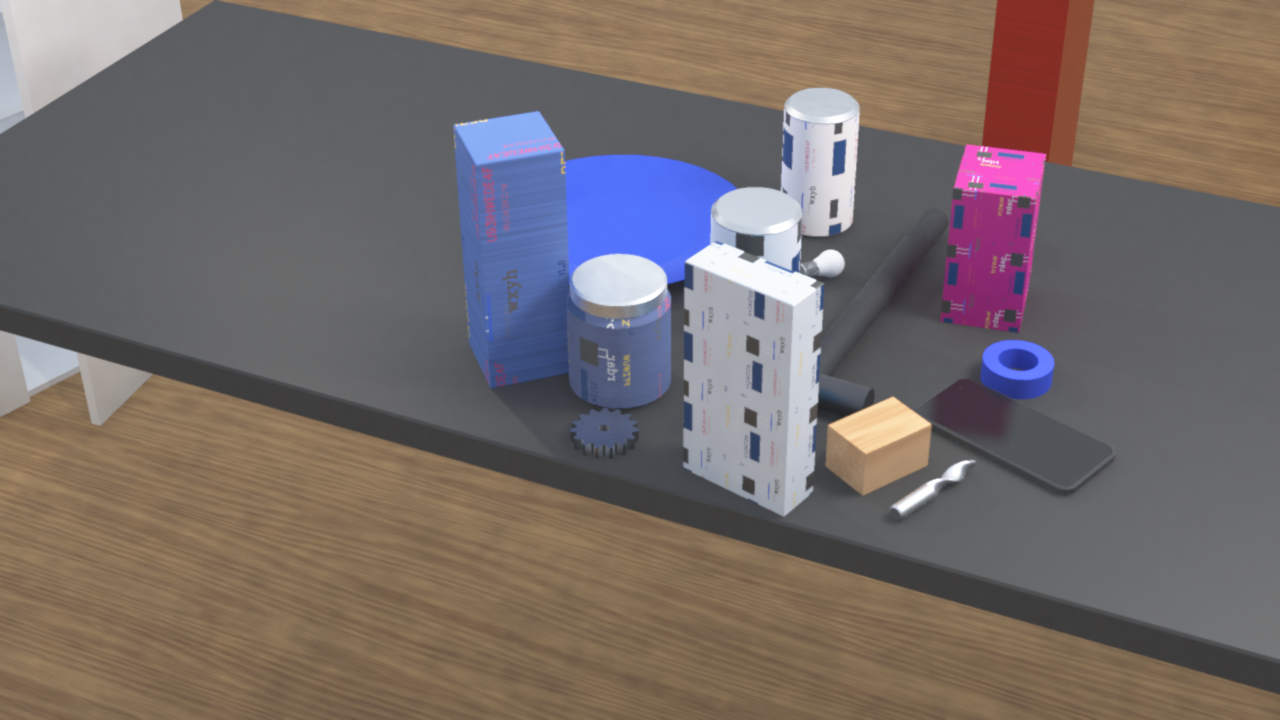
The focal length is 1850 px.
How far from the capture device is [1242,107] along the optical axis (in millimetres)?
3385

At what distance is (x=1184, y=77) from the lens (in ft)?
11.452

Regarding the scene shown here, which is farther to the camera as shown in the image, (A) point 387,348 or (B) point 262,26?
(B) point 262,26

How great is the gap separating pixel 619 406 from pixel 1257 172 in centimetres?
206.8

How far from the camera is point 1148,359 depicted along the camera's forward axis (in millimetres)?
1512

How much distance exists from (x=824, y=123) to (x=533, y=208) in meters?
0.325

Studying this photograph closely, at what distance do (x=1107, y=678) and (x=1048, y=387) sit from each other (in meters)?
0.809

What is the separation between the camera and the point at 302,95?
6.326ft

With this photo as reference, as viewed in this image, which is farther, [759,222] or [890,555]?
[759,222]

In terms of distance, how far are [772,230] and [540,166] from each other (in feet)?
0.671

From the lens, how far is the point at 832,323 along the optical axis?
156.1 cm

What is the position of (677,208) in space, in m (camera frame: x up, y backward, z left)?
(0.140, -1.717, -0.035)

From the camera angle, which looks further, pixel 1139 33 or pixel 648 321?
pixel 1139 33

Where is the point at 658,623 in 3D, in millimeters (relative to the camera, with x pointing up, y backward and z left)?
(-321, -2255, -23)

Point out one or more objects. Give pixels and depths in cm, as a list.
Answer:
- gear (604,433): 141.8 cm

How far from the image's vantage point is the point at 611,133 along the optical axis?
1.851 metres

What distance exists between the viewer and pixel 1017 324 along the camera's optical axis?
1.541 meters

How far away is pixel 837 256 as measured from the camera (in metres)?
1.609
